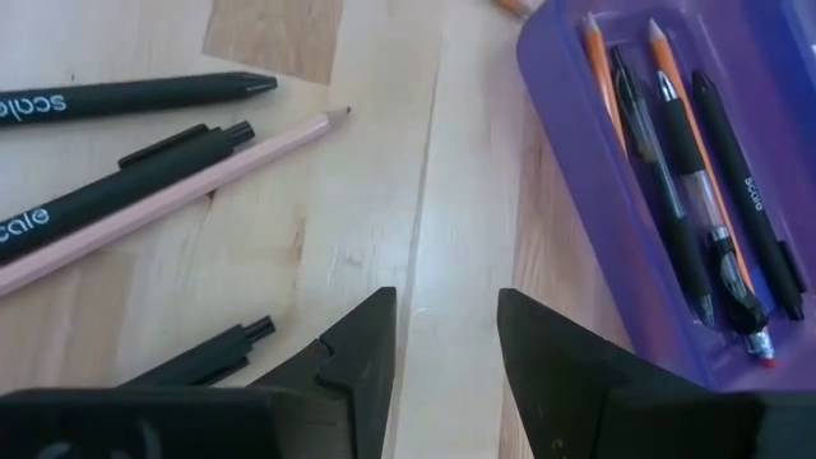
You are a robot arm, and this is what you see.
If a flash went off at the camera, which object would its light reach first, the black pen at (72, 102) or the orange pencil at (593, 38)?
Answer: the black pen
If the black pen at (72, 102) were shoved sideways into the orange pencil at (593, 38), which side of the black pen at (72, 102) would take the hit, right or left, as the camera sees it?
Answer: right
If I widen the canvas only on the side opposite where the orange pencil at (593, 38) lies relative to the gripper, do I extend the left or right edge?
Answer: left
